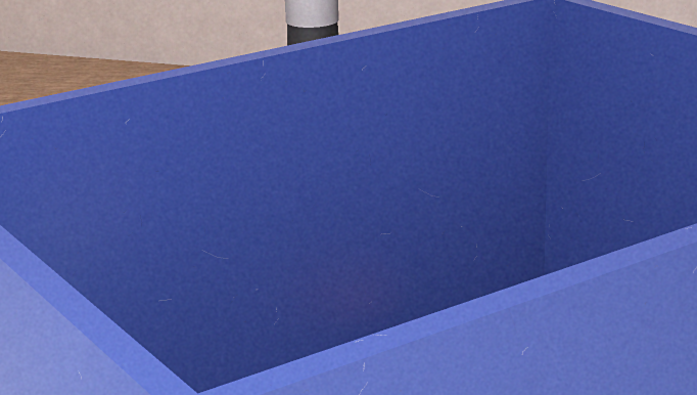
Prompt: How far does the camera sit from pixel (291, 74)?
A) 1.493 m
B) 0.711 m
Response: B)

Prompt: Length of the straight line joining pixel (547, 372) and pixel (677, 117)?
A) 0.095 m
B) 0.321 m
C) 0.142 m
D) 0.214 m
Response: B)

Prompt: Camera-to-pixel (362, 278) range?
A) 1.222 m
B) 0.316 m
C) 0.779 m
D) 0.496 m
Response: C)

